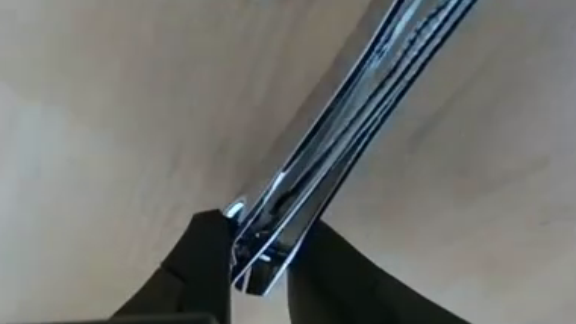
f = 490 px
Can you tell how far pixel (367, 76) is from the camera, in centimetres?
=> 10.4 centimetres
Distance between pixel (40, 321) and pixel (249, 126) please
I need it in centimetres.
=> 9.6 centimetres
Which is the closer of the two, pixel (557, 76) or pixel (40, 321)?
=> Pixel (557, 76)
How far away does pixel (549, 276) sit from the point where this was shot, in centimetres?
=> 14.1 centimetres
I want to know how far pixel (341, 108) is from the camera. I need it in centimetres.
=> 10.7 centimetres
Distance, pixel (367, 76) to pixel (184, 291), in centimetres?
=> 5.9 centimetres
